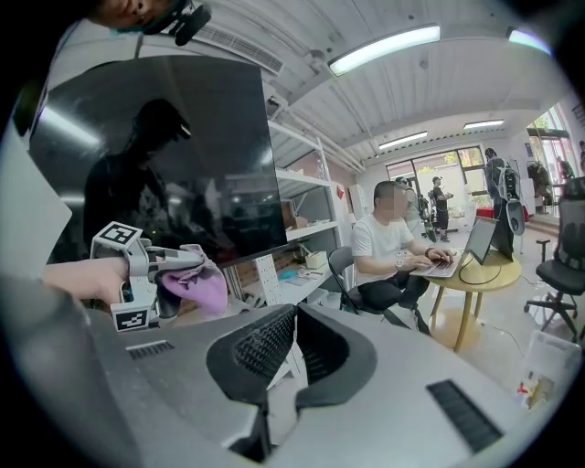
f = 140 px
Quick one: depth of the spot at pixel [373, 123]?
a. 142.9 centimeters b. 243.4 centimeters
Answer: b. 243.4 centimeters
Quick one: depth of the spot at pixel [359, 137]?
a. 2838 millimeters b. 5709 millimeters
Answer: a. 2838 millimeters
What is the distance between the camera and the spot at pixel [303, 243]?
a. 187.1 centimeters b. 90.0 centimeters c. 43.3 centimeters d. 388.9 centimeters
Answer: a. 187.1 centimeters
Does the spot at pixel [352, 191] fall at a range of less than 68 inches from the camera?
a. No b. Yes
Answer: a. No
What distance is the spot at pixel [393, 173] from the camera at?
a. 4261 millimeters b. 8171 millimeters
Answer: a. 4261 millimeters
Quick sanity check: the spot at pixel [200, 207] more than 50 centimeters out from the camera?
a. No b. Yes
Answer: a. No
